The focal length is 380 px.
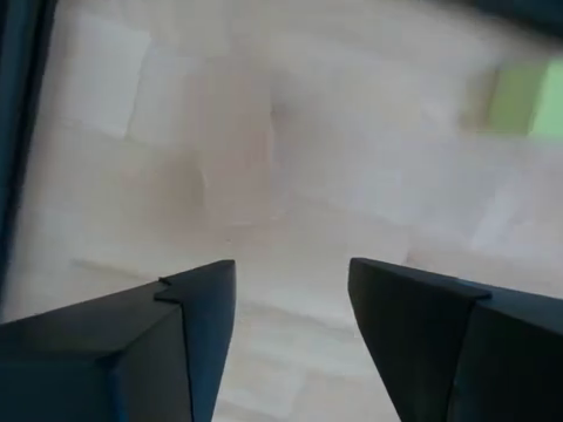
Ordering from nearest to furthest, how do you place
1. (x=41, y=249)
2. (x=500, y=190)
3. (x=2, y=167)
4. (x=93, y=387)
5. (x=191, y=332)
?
1. (x=93, y=387)
2. (x=191, y=332)
3. (x=2, y=167)
4. (x=41, y=249)
5. (x=500, y=190)

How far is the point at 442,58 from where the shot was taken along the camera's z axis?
17.4 centimetres

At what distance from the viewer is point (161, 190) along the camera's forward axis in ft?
0.57

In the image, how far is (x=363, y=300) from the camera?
0.10 m

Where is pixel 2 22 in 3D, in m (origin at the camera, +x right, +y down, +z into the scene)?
(-0.108, -0.073, 0.138)

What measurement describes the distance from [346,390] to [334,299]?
2.31 inches

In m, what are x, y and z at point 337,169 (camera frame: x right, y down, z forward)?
(0.026, -0.019, 0.181)

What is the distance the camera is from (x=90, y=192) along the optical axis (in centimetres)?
16.9

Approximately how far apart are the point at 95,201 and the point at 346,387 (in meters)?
0.17

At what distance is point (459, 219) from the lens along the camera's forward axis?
196 mm

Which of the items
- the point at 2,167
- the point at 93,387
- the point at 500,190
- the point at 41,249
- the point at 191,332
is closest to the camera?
the point at 93,387

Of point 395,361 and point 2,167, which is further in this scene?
point 2,167

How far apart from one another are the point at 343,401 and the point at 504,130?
0.16 metres

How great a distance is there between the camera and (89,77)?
156 millimetres

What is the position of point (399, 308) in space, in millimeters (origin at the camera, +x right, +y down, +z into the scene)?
(25, 21, 83)

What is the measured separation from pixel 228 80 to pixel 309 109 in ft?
0.12

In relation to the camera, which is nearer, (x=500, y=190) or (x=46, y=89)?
(x=46, y=89)

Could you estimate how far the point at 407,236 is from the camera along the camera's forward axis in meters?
0.20

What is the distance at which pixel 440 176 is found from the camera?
18.9 centimetres

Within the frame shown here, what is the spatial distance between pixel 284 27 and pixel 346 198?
8.1 centimetres

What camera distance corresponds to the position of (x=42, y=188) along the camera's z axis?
16.5 centimetres
